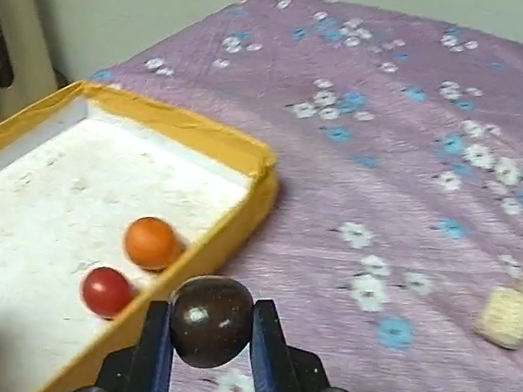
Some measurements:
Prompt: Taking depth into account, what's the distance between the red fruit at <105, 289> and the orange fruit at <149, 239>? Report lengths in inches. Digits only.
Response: 1.6

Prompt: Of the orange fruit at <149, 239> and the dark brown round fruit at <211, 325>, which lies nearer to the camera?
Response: dark brown round fruit

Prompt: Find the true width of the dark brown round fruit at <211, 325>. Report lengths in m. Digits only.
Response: 0.020

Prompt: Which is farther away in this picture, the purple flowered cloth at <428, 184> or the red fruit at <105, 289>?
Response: purple flowered cloth

